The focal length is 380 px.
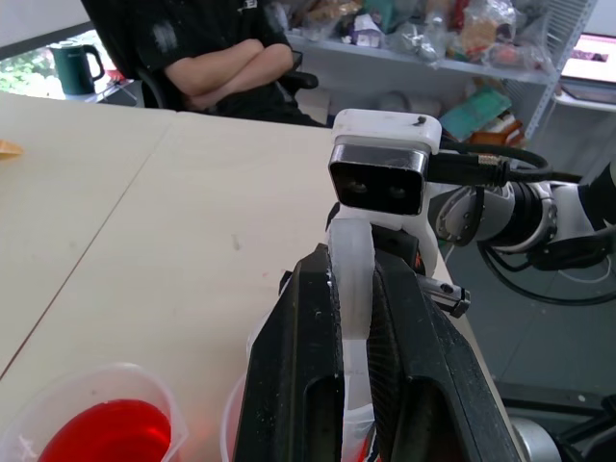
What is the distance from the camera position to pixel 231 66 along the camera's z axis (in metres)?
0.989

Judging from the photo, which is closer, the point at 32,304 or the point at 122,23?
the point at 32,304

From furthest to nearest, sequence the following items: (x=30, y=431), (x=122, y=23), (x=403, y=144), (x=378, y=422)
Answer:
(x=122, y=23) > (x=30, y=431) > (x=403, y=144) > (x=378, y=422)

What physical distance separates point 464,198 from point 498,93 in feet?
4.487

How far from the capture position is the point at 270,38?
107.0cm

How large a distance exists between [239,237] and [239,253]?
27 mm

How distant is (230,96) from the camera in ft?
3.334

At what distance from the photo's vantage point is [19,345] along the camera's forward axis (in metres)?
0.295

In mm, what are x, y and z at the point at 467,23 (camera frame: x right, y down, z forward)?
(555, -714, 1283)

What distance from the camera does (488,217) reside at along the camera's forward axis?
0.279 metres

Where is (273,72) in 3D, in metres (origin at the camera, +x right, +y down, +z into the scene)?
(-0.086, -0.446, 1.061)

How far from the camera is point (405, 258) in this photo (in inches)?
7.24

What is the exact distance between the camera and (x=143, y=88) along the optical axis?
1047mm

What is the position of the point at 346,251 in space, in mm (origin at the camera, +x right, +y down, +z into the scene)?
(9, 5, 88)

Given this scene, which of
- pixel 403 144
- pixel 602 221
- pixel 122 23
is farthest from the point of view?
pixel 122 23

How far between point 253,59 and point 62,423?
3.304 feet

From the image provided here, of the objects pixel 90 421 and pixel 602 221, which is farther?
pixel 602 221

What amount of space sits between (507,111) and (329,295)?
5.222 feet

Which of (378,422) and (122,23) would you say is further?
(122,23)

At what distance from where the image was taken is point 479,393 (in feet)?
0.196

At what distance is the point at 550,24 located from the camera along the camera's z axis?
126.9 centimetres

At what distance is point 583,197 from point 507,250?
7.1 cm

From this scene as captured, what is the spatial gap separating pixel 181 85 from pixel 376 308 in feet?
3.307
